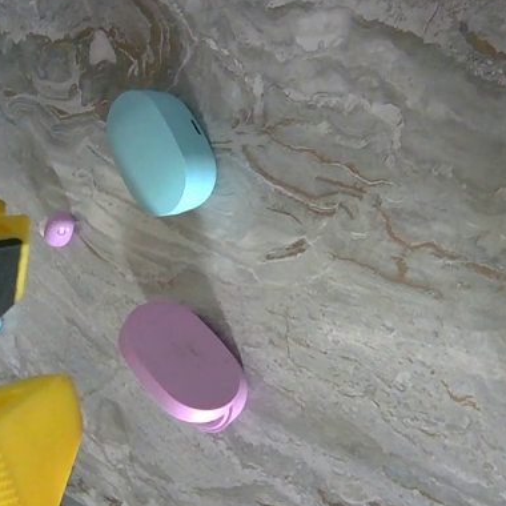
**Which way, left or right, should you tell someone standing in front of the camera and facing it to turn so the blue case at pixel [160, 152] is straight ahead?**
Right

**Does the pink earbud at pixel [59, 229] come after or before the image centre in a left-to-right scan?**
Before

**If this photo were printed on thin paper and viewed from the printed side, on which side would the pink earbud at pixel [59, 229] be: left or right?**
Left

